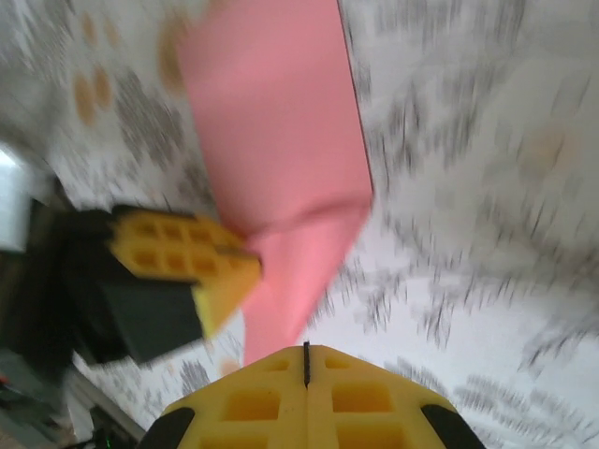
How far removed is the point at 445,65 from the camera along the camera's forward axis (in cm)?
10.4

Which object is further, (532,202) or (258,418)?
(532,202)

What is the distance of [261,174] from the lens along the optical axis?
16.7 cm

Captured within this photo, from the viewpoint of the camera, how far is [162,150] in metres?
0.222

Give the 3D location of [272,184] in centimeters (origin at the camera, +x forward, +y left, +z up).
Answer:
(16.3, 1.3, 1.8)

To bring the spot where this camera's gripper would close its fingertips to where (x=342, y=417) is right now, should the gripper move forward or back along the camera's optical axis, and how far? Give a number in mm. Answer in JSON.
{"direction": "back", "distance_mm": 34}

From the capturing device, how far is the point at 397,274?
130 millimetres

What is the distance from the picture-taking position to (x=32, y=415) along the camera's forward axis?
0.423 feet

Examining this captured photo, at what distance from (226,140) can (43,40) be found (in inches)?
10.54

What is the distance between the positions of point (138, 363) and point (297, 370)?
11.6 centimetres

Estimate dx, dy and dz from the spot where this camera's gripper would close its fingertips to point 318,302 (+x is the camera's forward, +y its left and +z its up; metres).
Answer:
(0.067, -0.006, 0.001)

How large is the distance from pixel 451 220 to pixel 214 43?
0.432 feet

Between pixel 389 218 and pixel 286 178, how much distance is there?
0.165ft

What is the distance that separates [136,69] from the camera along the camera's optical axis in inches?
8.74

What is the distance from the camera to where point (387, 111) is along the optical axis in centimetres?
11.9

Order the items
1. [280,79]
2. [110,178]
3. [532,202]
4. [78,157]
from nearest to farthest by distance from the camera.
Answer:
[532,202]
[280,79]
[110,178]
[78,157]

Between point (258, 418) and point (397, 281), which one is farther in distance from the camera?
point (397, 281)

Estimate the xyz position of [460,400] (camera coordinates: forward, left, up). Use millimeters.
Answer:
(125, -54, -61)

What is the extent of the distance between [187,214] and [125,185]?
0.121 meters

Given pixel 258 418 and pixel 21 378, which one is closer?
pixel 258 418

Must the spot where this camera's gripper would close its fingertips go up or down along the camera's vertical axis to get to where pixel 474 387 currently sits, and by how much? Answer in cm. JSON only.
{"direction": "down", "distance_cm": 1.9}

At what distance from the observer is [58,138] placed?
1.157 feet

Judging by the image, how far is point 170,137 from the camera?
8.33 inches

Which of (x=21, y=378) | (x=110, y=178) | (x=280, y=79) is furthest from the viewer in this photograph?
(x=110, y=178)

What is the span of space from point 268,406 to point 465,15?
0.108 meters

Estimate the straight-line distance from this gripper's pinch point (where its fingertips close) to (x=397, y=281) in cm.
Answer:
5.2

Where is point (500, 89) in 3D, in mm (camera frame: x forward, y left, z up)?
(96, -52, 36)
